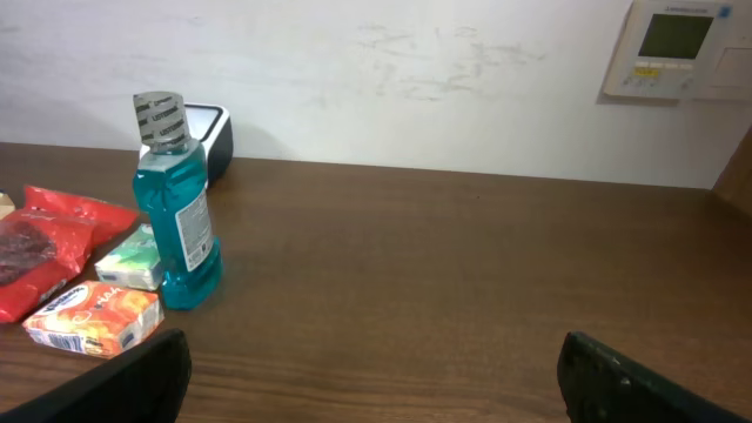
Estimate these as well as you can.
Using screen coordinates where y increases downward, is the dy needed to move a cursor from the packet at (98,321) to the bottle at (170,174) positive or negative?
negative

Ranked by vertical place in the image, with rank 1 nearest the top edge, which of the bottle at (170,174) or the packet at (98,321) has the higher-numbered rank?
the packet

